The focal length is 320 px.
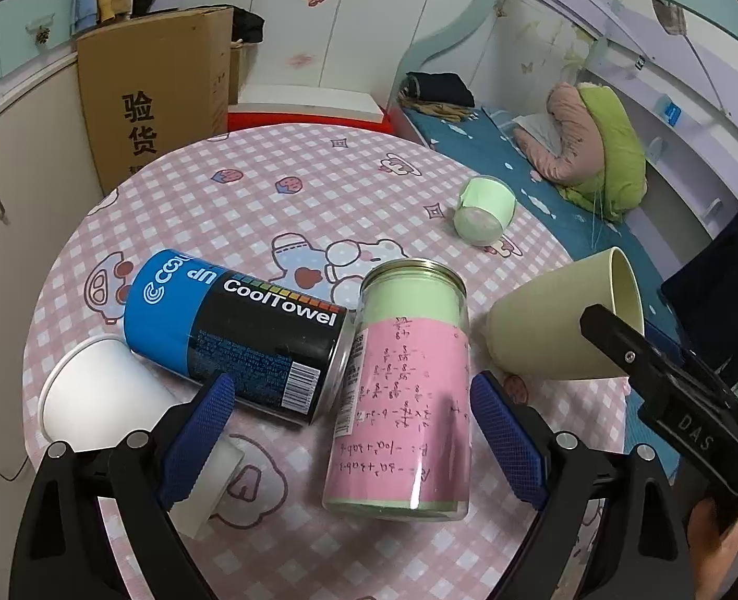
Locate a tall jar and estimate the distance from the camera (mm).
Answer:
(404, 398), 131 mm

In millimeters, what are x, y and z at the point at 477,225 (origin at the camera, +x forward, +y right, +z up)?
(288, 104, 70)

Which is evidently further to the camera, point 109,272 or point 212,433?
point 109,272

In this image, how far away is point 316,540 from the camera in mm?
135

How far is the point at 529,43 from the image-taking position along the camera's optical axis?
1.187 metres

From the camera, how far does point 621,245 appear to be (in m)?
1.117

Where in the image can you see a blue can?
(232, 336)

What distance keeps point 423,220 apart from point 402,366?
8.24 inches

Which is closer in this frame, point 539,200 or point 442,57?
point 539,200

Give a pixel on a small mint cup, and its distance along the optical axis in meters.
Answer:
[485,208], 0.272 meters

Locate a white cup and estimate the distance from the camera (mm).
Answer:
(107,409), 92 mm

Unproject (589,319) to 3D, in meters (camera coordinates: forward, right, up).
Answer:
(0.135, 0.113, -0.011)

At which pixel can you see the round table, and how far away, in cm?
[258,200], 27.6 cm

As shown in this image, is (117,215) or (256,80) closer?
(117,215)

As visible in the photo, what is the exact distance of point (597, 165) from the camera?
1.038 m

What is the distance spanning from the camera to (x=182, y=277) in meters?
0.136

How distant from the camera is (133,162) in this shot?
767 millimetres

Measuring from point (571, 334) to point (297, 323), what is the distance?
0.473 feet

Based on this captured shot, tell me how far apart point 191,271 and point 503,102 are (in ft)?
6.604

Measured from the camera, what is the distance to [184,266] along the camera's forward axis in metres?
0.141

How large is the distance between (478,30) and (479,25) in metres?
0.037

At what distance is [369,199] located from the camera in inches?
12.37
